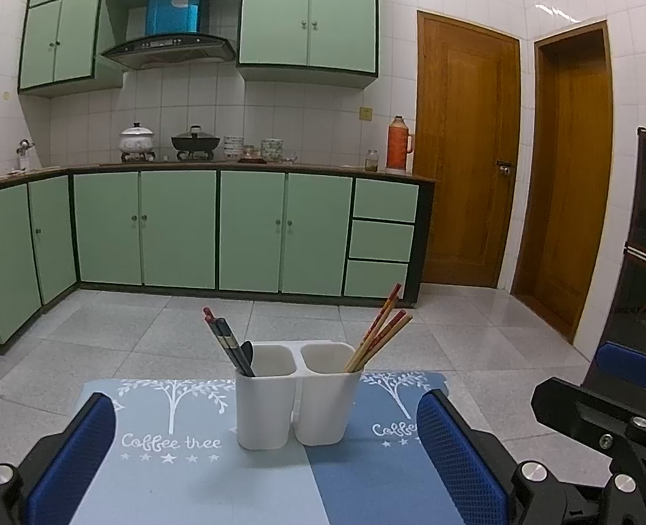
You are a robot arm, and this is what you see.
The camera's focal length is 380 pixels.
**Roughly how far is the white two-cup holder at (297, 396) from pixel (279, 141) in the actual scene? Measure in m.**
1.84 metres

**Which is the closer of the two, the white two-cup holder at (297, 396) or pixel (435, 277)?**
the white two-cup holder at (297, 396)

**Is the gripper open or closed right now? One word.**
Open

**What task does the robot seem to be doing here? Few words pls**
Sorting chopsticks and utensils into cups

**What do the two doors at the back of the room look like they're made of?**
They look like they're made of brown wood.

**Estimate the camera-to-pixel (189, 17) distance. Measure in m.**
1.86 metres

